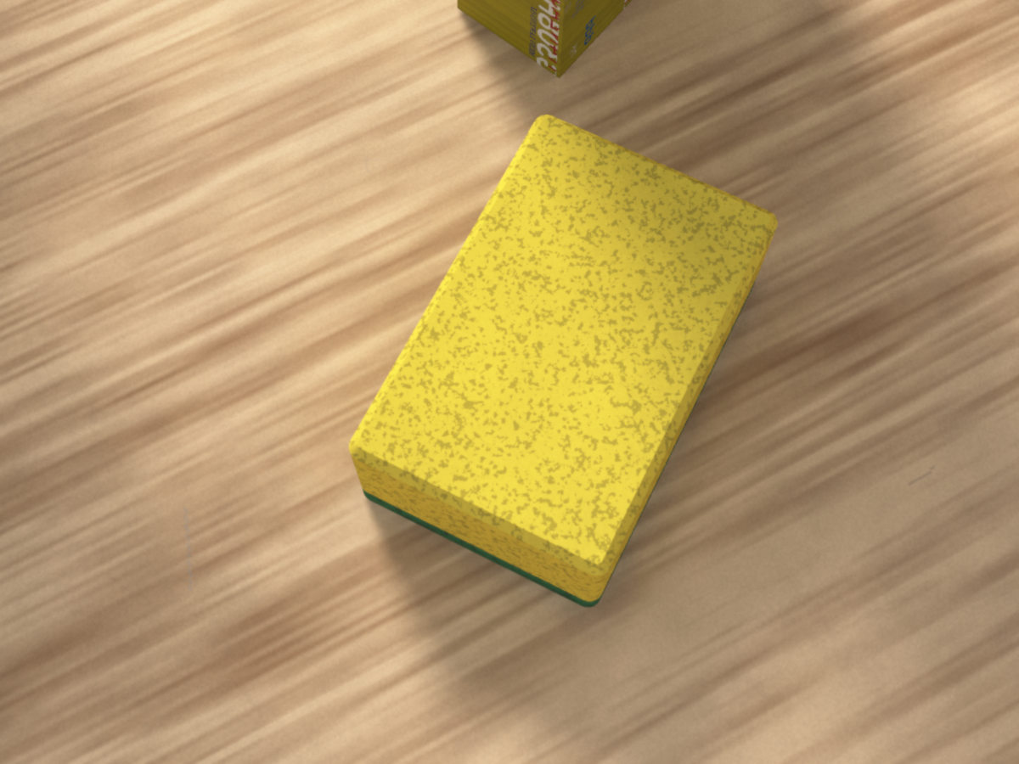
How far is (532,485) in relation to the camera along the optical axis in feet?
0.990

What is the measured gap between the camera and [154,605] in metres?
0.329

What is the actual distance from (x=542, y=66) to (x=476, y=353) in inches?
4.20

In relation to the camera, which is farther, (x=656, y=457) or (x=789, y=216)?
(x=789, y=216)

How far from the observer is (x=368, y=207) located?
366 mm

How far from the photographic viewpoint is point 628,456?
0.997 ft

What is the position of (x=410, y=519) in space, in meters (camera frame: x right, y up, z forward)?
(-0.024, -0.033, 0.334)

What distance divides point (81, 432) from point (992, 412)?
0.738ft

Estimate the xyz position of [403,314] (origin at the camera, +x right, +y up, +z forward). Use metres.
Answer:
(-0.027, 0.017, 0.355)

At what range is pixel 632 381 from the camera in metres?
0.310

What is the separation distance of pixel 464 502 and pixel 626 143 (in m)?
0.122

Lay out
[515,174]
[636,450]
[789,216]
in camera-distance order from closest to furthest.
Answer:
1. [636,450]
2. [515,174]
3. [789,216]

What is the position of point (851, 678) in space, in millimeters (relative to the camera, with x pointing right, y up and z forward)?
(79, -69, 323)

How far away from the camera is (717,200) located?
1.071 ft

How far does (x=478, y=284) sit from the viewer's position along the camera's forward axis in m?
0.318

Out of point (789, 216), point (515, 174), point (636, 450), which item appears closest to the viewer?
point (636, 450)

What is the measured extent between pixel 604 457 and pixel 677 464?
0.043m

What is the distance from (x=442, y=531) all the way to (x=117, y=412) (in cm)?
8.7

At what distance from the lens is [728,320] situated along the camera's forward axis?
31.7 centimetres

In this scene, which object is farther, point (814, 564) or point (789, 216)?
point (789, 216)

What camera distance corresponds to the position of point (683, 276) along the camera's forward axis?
31.9cm

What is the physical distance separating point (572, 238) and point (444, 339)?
3.9cm
